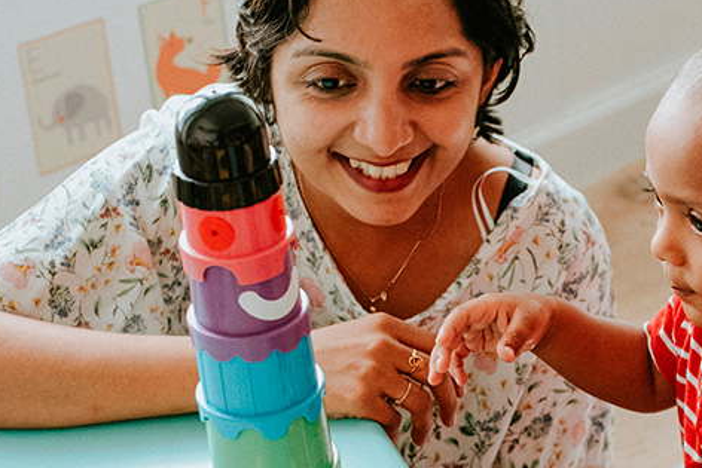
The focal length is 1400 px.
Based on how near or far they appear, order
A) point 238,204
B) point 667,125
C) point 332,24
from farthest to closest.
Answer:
point 332,24 > point 667,125 > point 238,204

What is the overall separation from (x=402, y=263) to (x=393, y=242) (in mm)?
24

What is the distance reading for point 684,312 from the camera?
115 centimetres

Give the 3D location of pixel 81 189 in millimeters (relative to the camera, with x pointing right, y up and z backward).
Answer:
(-252, 41, -1348)

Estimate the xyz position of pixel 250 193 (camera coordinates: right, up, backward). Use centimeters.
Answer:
(-6, 2, -79)

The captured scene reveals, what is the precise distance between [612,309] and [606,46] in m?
1.64

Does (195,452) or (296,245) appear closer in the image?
(195,452)

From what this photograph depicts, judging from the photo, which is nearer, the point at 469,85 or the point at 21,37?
the point at 469,85

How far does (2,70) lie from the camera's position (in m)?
2.28

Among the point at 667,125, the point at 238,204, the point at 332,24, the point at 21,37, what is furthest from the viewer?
the point at 21,37

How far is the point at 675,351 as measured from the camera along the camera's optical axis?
3.97 ft

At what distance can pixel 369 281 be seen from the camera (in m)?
1.47

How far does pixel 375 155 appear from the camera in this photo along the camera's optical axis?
4.32 ft

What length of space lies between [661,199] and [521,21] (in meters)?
0.38

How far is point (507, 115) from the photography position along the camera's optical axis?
2.93 meters

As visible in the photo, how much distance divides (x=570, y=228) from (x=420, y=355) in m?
0.34

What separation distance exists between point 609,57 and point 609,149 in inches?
8.3

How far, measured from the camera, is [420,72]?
1.29 meters

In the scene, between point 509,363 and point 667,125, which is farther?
point 509,363

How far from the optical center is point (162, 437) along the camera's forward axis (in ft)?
3.80

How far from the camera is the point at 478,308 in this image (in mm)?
1131

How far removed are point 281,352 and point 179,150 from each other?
0.14 meters

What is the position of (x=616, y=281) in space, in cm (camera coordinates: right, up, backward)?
(53, -9, -278)
